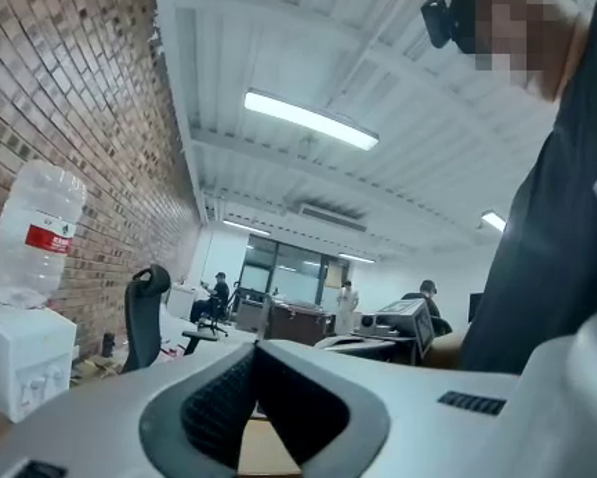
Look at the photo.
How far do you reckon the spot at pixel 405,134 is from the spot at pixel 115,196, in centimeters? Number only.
281.8
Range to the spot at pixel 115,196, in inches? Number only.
40.2
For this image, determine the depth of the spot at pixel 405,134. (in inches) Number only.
85.3
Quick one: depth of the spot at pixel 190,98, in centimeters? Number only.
187.5
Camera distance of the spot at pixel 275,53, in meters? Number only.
1.416
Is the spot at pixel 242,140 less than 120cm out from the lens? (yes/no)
no
